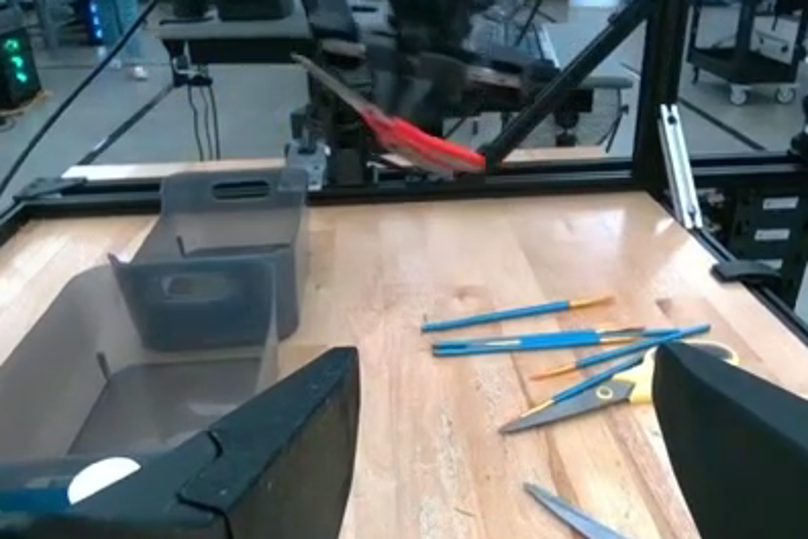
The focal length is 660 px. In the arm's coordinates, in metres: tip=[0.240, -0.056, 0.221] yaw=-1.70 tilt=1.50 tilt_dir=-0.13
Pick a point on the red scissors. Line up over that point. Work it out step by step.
Red scissors: at (429, 152)
Where the gripper would land: below the picture
Error right in the picture ~ -0.020 m
Error up in the picture ~ 0.440 m
Picture right, in the arm's axes = (cos(yaw), sin(yaw)) = (cos(-1.70), sin(-1.70)) = (-0.129, -0.992)
Picture up, in the arm's axes = (-sin(yaw), cos(yaw)) = (0.992, -0.129)
Move = error right * picture right + error up * picture up = -0.020 * (-0.129, -0.992) + 0.440 * (0.992, -0.129) = (0.439, -0.037) m
Goal = tip + move = (0.240, -0.056) + (0.439, -0.037) = (0.679, -0.093) m
Distance to move = sqrt(0.439**2 + (-0.037)**2) = 0.441 m
Lined up before the move (within 0.02 m)? 0.441 >= 0.02, so no
